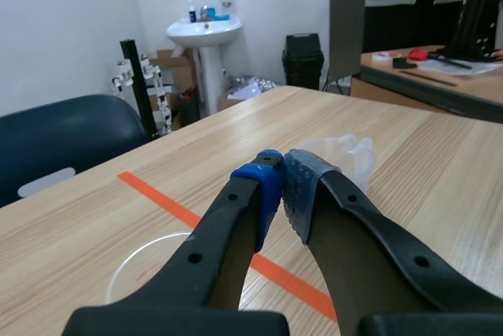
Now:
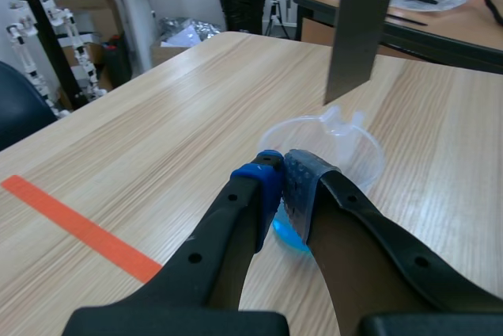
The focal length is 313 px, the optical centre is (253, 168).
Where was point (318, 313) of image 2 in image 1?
hidden
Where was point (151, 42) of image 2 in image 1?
[219, 94]
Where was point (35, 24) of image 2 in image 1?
[132, 77]
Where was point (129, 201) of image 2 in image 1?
[201, 192]
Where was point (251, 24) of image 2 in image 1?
[308, 83]
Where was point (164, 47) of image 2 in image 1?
[230, 99]
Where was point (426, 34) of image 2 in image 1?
[452, 93]
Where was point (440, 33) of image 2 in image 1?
[467, 92]
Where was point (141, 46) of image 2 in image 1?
[211, 97]
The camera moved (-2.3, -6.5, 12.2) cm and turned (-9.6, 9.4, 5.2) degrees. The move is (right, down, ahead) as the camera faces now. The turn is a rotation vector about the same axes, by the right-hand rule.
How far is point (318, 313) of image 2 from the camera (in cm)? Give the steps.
In image 1: hidden, so can't triangulate
Depth: about 22.9 cm
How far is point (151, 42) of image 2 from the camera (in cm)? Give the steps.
In image 1: (219, 94)
Lens distortion: small
Corrected for the turn = (219, 94) rotated by (9.6, -9.4, -5.2) degrees = (152, 38)
Shift in y = 38 - 42 = -4 px, too small to triangulate
Depth: about 230.3 cm
